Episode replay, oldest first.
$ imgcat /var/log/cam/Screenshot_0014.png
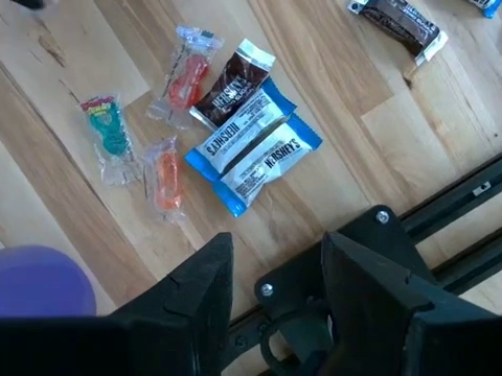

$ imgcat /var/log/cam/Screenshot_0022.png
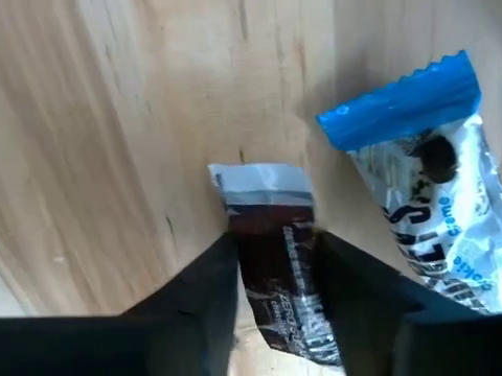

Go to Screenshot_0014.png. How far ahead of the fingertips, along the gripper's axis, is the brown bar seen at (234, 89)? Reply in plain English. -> 18.2 centimeters along the approach axis.
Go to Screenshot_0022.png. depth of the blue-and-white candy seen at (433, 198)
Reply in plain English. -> Maybe 7.4 centimeters.
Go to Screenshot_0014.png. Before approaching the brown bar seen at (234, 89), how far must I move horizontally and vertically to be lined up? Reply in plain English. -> Just 2.3 centimeters to the left and 3.4 centimeters up.
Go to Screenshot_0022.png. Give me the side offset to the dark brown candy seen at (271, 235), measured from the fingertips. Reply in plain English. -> Roughly 0.5 centimeters to the left for the dark brown candy seen at (271, 235).
